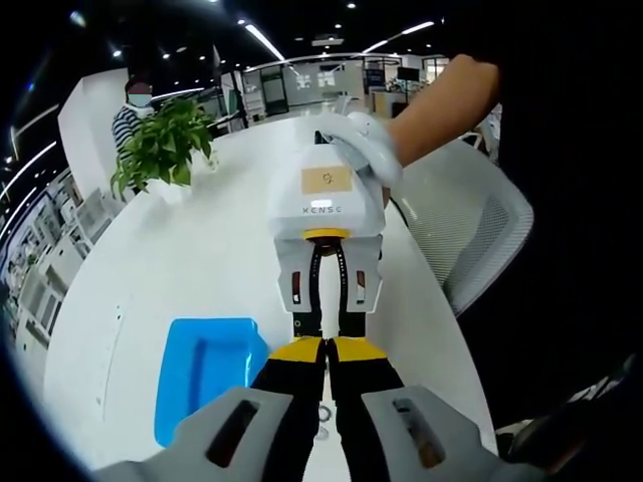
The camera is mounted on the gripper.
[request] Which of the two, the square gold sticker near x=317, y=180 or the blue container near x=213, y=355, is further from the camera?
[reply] blue container
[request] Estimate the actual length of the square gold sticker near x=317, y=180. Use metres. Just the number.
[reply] 0.032
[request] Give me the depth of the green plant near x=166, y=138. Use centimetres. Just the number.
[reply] 40.4
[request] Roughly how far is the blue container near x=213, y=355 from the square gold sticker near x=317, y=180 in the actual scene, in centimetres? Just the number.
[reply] 24.6
